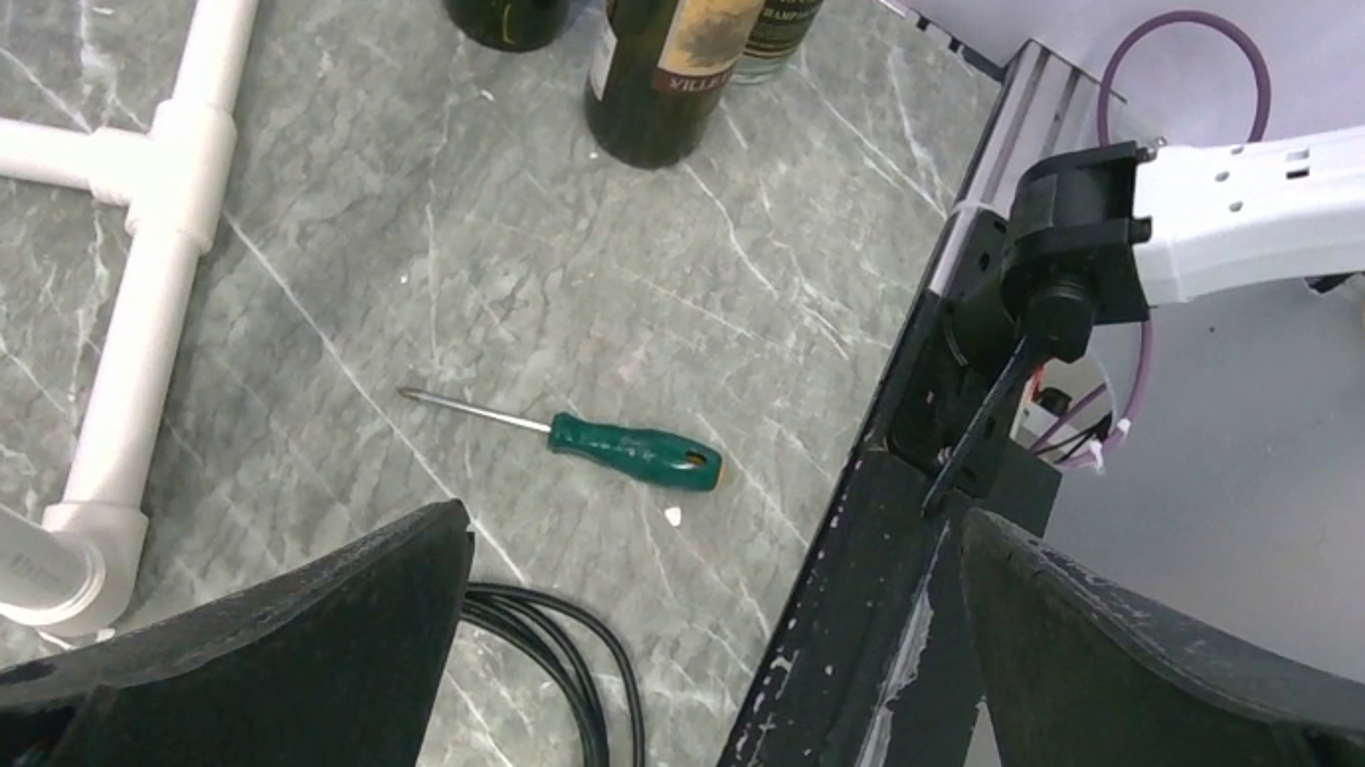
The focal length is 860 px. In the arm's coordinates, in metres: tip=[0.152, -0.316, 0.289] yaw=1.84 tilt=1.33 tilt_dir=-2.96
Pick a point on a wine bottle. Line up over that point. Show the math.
Wine bottle: pixel (788, 24)
Where the gripper would land: (531, 701)
Offset right in the picture ≈ 0.097 m
Offset up in the picture ≈ 0.381 m
Picture right, in the arm's axes = (cos(yaw), sin(yaw)) = (cos(1.84), sin(1.84)) = (-0.266, 0.964)
Picture up, in the arm's axes = (-sin(yaw), cos(yaw)) = (-0.964, -0.266)
Move = offset right × picture right + offset up × picture up = 0.097 × (-0.266, 0.964) + 0.381 × (-0.964, -0.266) = (-0.393, -0.008) m
Goal = tip + move = (0.152, -0.316) + (-0.393, -0.008) = (-0.241, -0.324) m
Length of the move = √((-0.393)² + (-0.008)²) = 0.393 m
Lined up already (within 0.02 m)? 0.393 ≥ 0.02, so no
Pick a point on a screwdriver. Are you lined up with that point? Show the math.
Screwdriver: pixel (659, 459)
Where the gripper would land: (531, 701)
Offset right in the picture ≈ 0.046 m
Offset up in the picture ≈ 0.114 m
Picture right, in the arm's axes = (cos(yaw), sin(yaw)) = (cos(1.84), sin(1.84)) = (-0.266, 0.964)
Picture up, in the arm's axes = (-sin(yaw), cos(yaw)) = (-0.964, -0.266)
Move = offset right × picture right + offset up × picture up = 0.046 × (-0.266, 0.964) + 0.114 × (-0.964, -0.266) = (-0.122, 0.014) m
Goal = tip + move = (0.152, -0.316) + (-0.122, 0.014) = (0.030, -0.302) m
Length of the move = √((-0.122)² + 0.014²) = 0.123 m
Lined up (within 0.02 m)? 0.123 ≥ 0.02, so no
